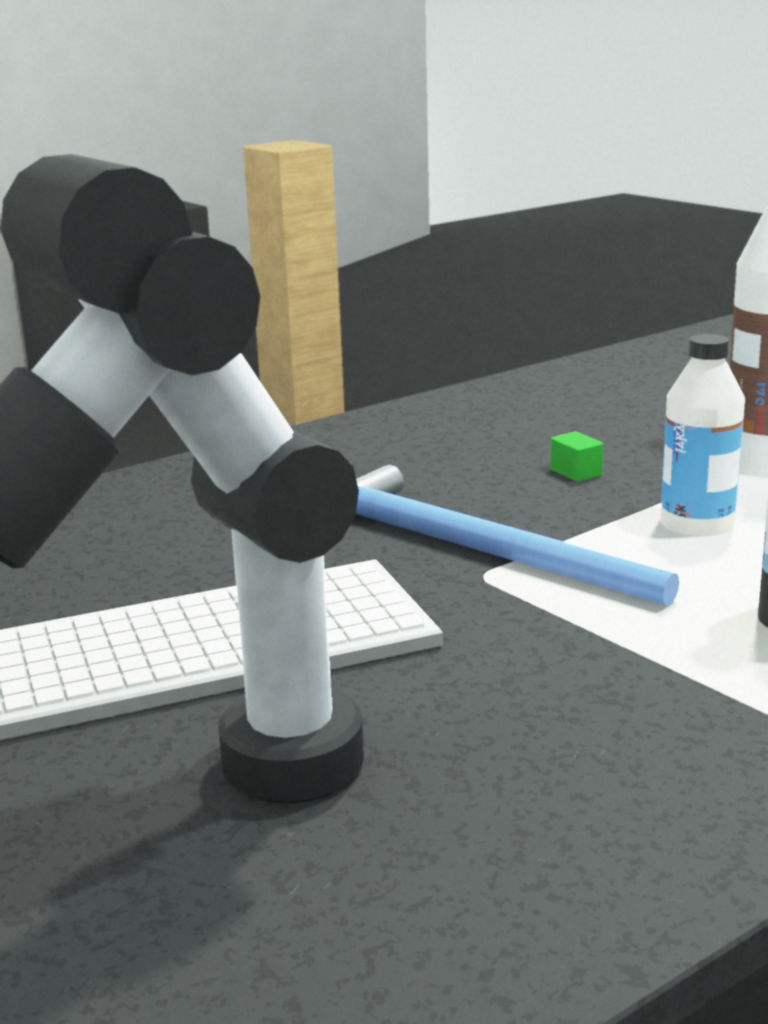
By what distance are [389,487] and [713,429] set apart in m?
0.284

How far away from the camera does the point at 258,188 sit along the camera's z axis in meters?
3.307

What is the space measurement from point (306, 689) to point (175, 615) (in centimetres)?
22.2

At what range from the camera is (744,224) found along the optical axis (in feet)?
20.085

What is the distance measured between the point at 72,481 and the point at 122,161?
3.906m

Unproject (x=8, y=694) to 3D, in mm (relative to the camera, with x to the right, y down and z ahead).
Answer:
(-239, 116, 825)

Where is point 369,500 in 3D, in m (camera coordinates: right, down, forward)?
(-0.012, -0.010, 1.096)

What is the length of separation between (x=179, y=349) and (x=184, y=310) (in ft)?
0.059

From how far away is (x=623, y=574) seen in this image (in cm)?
94.8

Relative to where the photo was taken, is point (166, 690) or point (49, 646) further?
point (49, 646)

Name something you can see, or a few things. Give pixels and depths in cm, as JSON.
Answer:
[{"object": "block", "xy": [576, 456], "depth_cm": 117.1}]

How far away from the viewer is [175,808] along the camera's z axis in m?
0.734

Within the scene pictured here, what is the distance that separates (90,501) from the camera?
1.175 meters

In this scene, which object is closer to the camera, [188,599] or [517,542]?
[188,599]

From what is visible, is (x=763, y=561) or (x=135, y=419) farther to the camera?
(x=135, y=419)

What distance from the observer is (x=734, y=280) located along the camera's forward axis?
16.563 ft

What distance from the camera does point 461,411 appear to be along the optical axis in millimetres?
1380

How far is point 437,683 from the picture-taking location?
2.799ft
